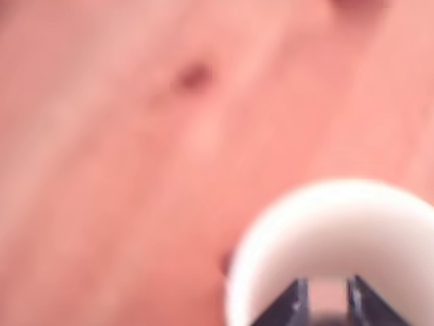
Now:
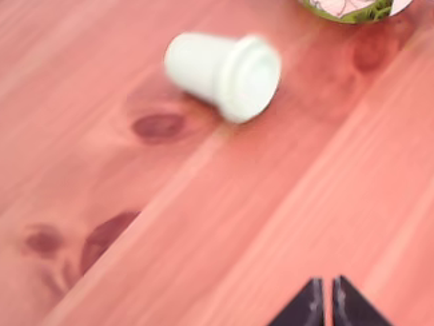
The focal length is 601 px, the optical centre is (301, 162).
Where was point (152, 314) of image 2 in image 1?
out of view
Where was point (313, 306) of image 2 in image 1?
on the gripper
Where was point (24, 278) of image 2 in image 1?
out of view
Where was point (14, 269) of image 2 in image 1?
out of view
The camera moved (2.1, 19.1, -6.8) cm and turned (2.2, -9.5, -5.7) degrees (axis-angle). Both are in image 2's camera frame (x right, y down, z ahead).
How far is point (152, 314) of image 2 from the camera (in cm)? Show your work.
Match in image 1: out of view, so can't triangulate
Depth by eye ≈ 22.6 cm
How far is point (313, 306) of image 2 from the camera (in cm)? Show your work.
Match in image 1: it moves with the camera, so can't triangulate
Depth by eye ≈ 11.1 cm
